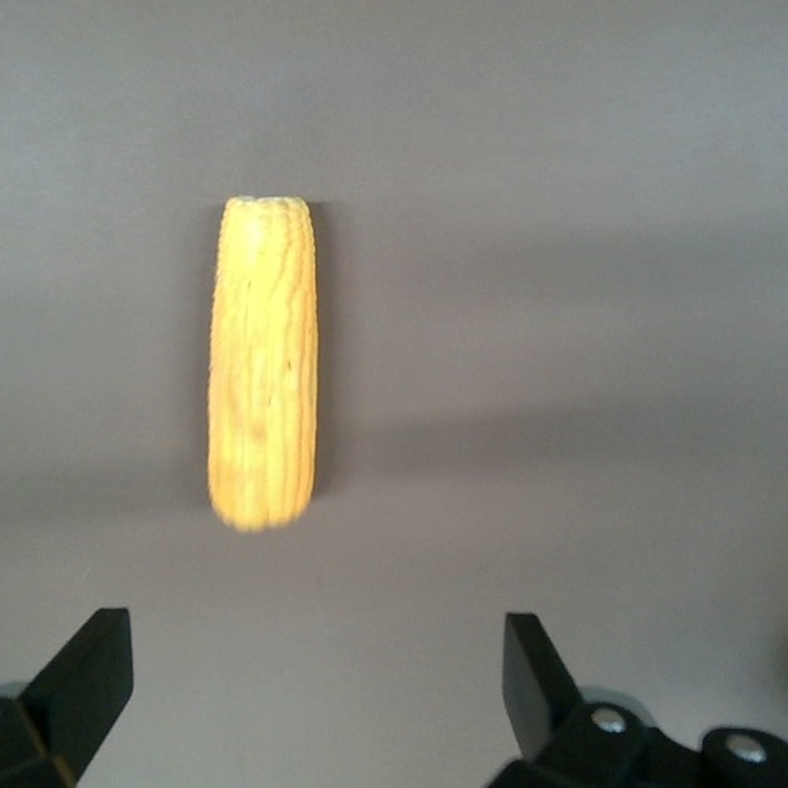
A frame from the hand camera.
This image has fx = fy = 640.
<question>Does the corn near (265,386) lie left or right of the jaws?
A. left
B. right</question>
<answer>A.</answer>
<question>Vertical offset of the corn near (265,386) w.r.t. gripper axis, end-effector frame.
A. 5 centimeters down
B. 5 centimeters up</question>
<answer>B.</answer>
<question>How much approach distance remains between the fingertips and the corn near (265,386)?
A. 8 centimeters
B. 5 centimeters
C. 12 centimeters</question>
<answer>C.</answer>
